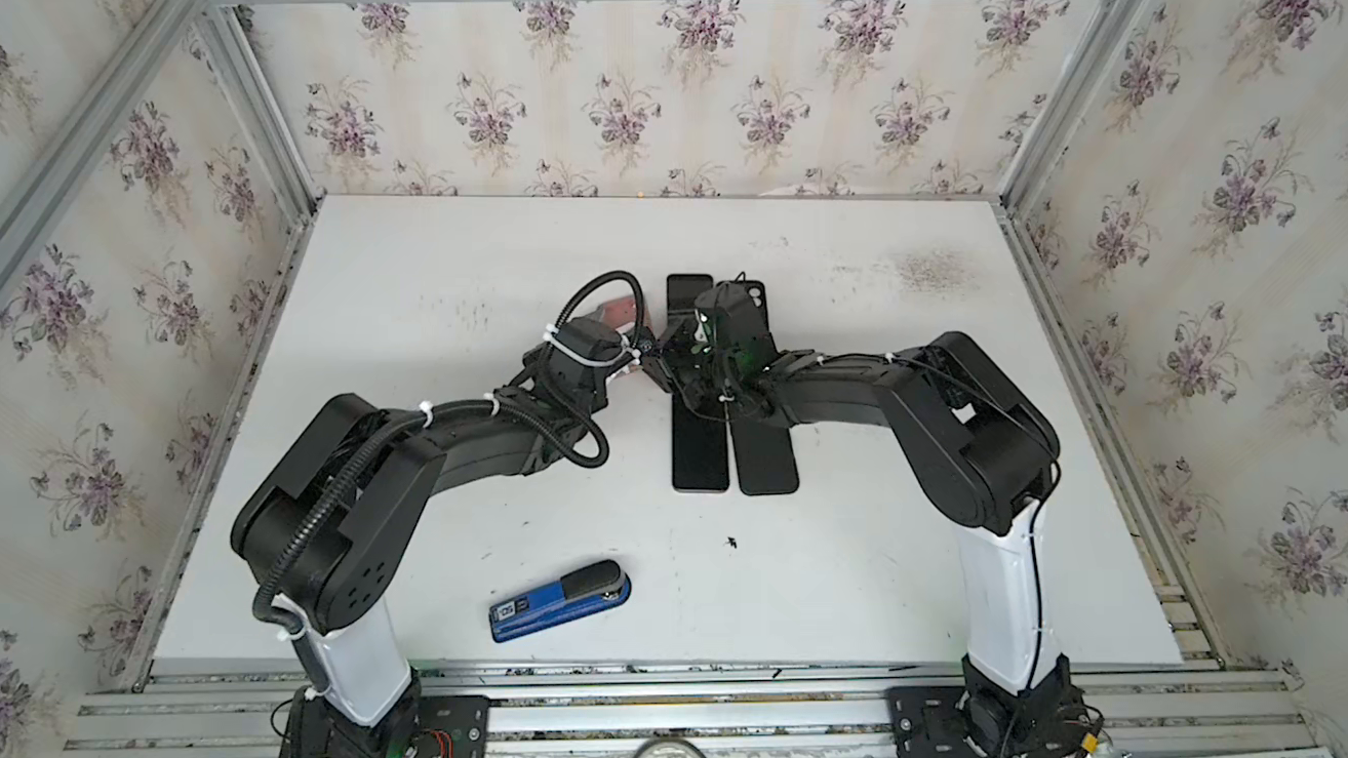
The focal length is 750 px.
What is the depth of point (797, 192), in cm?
128.7
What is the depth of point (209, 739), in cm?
74.9
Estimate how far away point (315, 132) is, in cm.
119.5
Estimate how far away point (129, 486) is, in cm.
84.6
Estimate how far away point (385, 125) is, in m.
1.191
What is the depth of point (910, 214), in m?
1.269
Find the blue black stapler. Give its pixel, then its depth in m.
(602, 583), 0.791 m
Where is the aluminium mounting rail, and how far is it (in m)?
(757, 722), 0.758 m
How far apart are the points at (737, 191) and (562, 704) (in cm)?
80.8
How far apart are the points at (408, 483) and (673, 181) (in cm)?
85.6
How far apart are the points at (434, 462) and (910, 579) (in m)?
0.608
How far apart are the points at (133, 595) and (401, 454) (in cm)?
58.6
